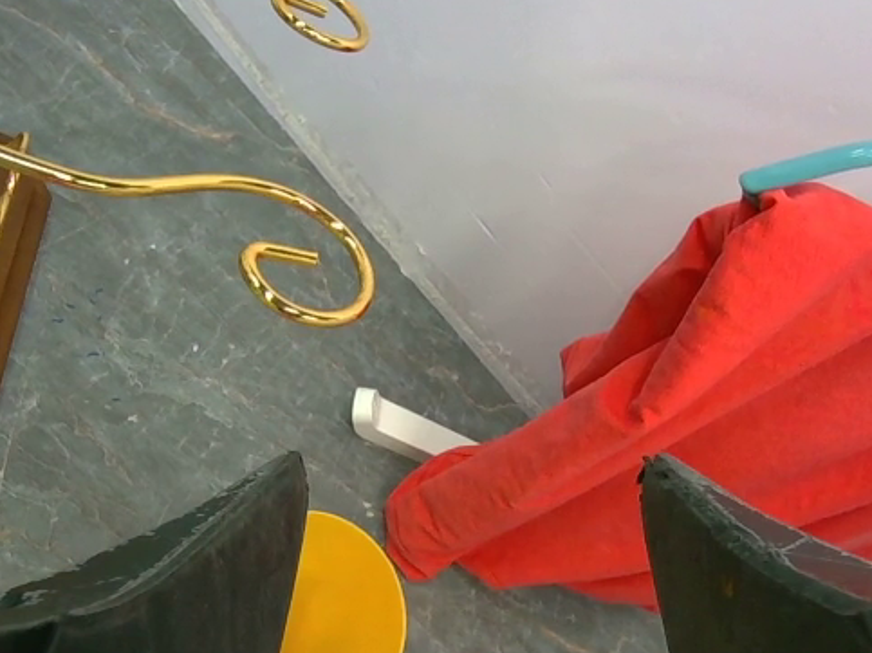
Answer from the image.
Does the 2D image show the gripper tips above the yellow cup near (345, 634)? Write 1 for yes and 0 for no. 1
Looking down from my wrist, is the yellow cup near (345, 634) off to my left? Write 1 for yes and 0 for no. 1
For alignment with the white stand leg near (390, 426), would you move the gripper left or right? left
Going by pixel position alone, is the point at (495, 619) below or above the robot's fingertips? below
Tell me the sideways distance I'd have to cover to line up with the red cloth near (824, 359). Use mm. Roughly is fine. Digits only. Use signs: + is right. +169
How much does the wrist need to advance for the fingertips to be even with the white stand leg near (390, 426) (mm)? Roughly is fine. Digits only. 237
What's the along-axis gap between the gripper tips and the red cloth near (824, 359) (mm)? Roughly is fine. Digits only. 144
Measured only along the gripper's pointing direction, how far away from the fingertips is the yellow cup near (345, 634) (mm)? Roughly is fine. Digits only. 36
